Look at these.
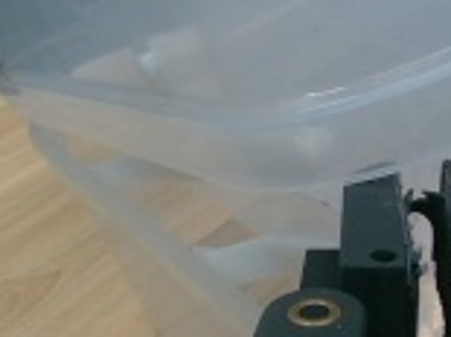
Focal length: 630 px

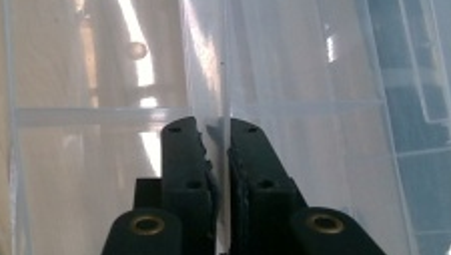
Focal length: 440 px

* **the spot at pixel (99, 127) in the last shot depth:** 11.3 inches
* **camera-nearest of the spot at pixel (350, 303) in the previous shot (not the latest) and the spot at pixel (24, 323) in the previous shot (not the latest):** the spot at pixel (350, 303) in the previous shot (not the latest)
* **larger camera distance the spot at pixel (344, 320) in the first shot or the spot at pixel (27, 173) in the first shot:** the spot at pixel (27, 173) in the first shot
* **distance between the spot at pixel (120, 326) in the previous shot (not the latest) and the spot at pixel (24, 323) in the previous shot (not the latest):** 1.7 inches
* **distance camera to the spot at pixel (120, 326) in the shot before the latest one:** 11.1 inches
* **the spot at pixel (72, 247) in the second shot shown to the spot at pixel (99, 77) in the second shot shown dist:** 4.5 inches
